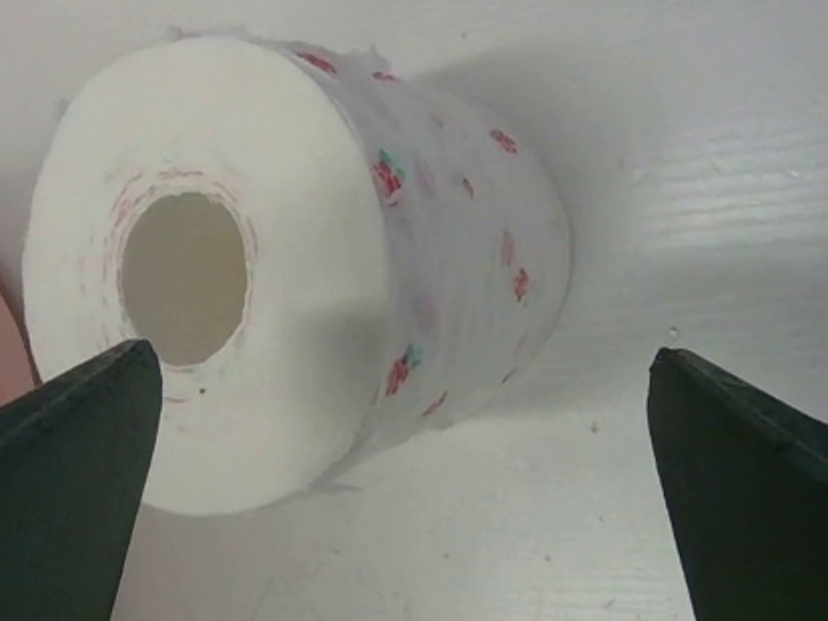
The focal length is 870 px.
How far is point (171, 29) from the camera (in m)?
0.340
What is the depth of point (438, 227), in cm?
19.2
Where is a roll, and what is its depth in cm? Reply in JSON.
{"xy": [297, 221], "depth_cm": 17.9}
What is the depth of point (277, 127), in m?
0.181
